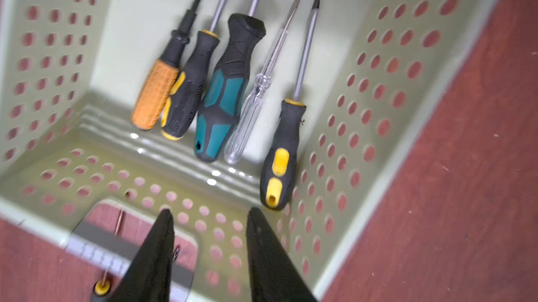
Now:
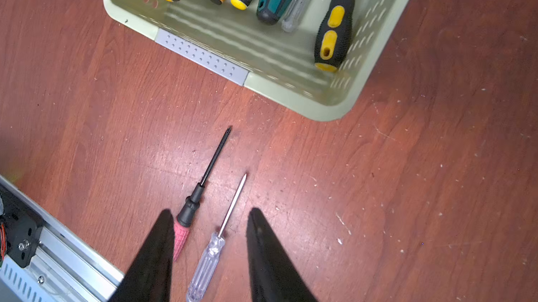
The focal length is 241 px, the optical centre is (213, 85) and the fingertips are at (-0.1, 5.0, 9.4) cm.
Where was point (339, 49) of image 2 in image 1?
[284, 195]
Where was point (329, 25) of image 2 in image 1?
[274, 171]
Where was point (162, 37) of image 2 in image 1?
[76, 247]
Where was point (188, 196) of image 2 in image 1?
out of view
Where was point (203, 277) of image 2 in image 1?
out of view
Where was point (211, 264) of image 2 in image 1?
out of view
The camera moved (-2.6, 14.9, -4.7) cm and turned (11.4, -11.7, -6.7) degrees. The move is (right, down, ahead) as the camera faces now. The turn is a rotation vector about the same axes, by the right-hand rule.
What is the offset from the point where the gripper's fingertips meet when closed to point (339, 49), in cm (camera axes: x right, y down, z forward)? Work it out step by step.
Same point in image 1: (284, 195)
Lens distortion: small
Without the rotation = (284, 195) rotated by (-11.4, 11.7, 6.7) degrees = (336, 287)
Parallax in y = 287 - 49 = 238 px
Pixels from centre = 287 - 85 = 202 px
Depth = (focal length · move down - pixels from centre · move ahead) / parallax = (241 · 14.9 - 202 · (-4.7)) / 238 = (3590.9 - (-949.4)) / 238 = 4540.3 / 238 = 19.1 cm
Right of the camera ≈ 10.1 cm
Down from the camera ≈ -2.7 cm
From the fingertips = (right, down, depth) - fingertips = (10.1, -2.7, 19.1) - (-0.1, 5.0, 9.4) = (10.2, -7.7, 9.7) cm
Would the fingertips close on that exact spot? no
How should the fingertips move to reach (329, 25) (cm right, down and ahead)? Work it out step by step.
Same point in image 1: (274, 171)
Lens distortion: small
Without the rotation = (274, 171) rotated by (-11.4, 11.7, 6.7) degrees = (324, 251)
Parallax in y = 251 - 25 = 226 px
Pixels from centre = 251 - 85 = 166 px
Depth = (focal length · move down - pixels from centre · move ahead) / parallax = (241 · 14.9 - 166 · (-4.7)) / 226 = (3590.9 - (-780.2)) / 226 = 4371.1 / 226 = 19.3 cm
Right of the camera ≈ 9.4 cm
Down from the camera ≈ -4.6 cm
From the fingertips = (right, down, depth) - fingertips = (9.4, -4.6, 19.3) - (-0.1, 5.0, 9.4) = (9.5, -9.6, 9.9) cm
Would the fingertips close on that exact spot? no
